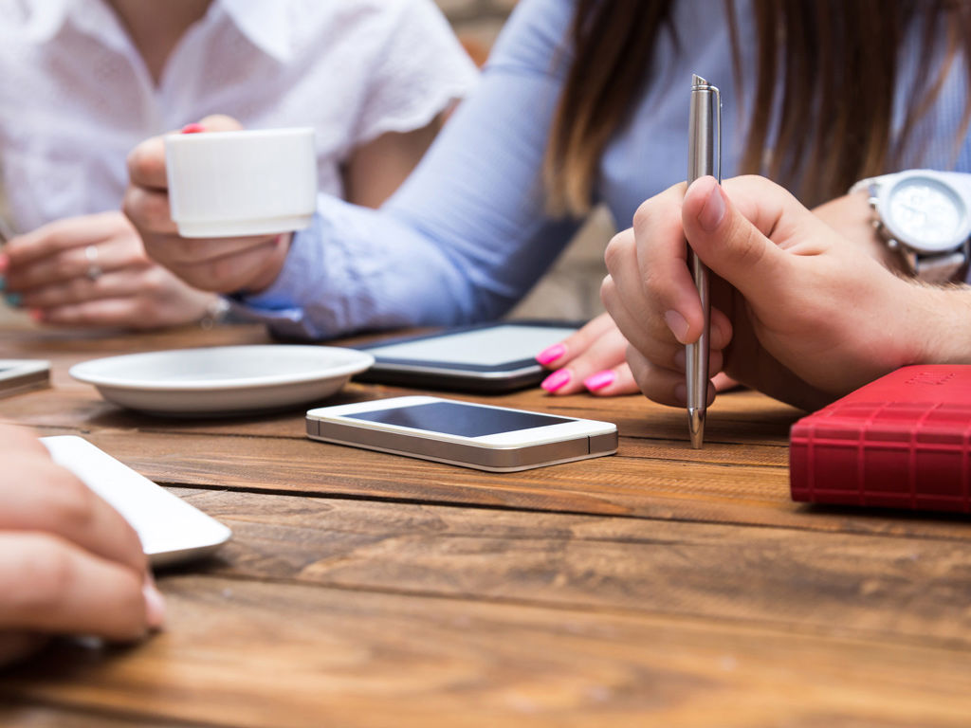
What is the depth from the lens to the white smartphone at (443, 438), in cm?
53.7
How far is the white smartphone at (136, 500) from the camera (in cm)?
40.6
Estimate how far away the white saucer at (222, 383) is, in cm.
69.3
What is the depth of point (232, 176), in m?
0.821
